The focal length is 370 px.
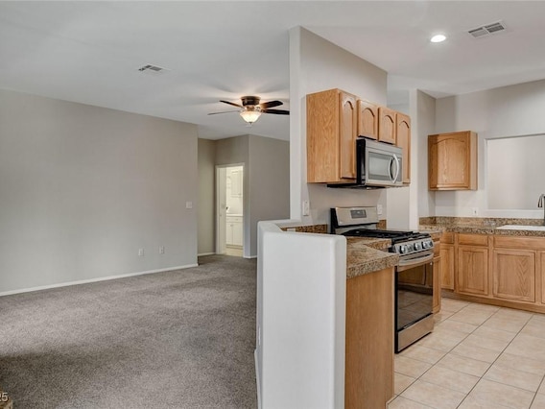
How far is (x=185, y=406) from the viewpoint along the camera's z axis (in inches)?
83.8

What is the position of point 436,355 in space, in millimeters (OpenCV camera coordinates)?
(1284, 1188, 2943)

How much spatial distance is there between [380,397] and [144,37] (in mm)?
3304

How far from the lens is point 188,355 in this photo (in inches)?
112

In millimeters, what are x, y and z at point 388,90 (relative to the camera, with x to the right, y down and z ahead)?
(1530, -1509, 4946)

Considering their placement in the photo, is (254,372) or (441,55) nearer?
(254,372)

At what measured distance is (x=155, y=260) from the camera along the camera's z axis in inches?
247

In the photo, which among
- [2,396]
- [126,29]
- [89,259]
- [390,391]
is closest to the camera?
[2,396]

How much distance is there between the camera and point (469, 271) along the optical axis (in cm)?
447

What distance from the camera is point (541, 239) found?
13.1ft

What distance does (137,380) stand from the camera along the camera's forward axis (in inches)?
95.7

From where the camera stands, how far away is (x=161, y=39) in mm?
3302

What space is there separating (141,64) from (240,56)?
1114 millimetres

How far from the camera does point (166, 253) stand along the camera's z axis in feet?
21.1

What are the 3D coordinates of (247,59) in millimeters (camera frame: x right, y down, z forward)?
(-261, -1479, 3745)

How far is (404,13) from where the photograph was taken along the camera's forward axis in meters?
2.87

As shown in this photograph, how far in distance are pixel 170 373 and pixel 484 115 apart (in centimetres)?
480

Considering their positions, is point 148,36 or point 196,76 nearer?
point 148,36

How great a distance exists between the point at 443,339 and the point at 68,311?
378 centimetres

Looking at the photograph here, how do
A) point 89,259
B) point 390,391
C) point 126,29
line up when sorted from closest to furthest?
1. point 390,391
2. point 126,29
3. point 89,259

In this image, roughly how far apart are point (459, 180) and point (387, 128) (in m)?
1.90

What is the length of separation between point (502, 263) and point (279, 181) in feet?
16.7

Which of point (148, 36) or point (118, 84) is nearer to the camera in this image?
point (148, 36)
